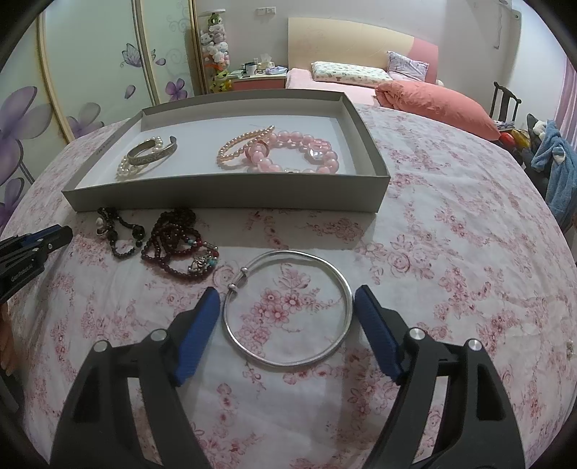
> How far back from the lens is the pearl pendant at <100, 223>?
14.6cm
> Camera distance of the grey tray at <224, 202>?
15.5cm
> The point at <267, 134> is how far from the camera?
20.0cm
